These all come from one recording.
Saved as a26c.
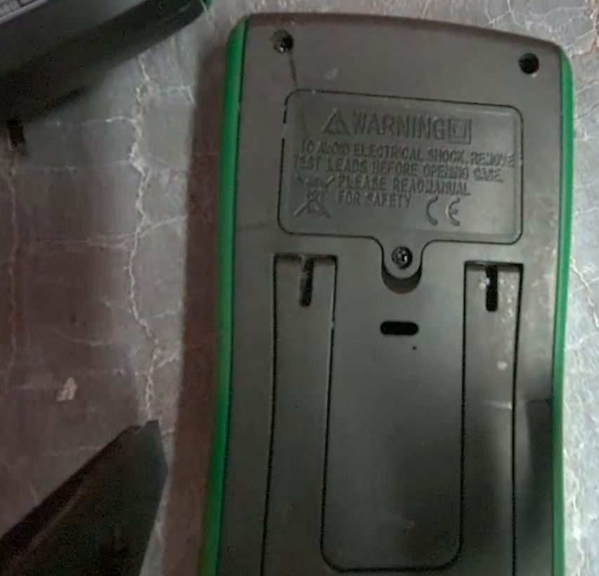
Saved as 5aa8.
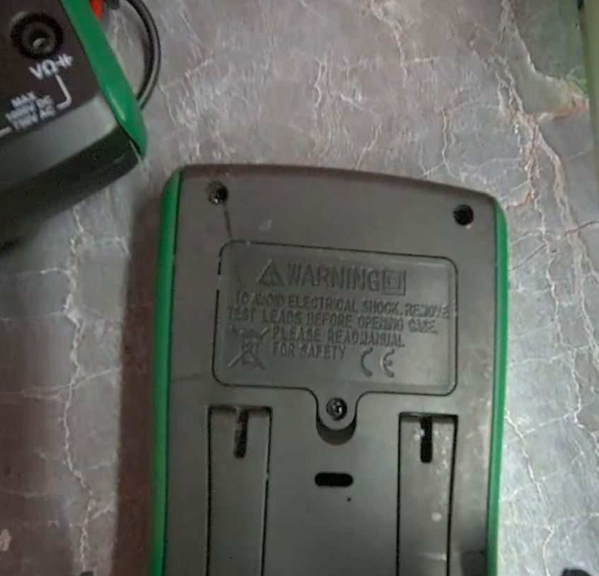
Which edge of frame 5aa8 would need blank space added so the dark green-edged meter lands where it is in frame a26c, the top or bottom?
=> Bottom
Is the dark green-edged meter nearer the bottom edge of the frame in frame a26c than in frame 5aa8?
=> No
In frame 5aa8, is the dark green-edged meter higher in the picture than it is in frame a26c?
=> No
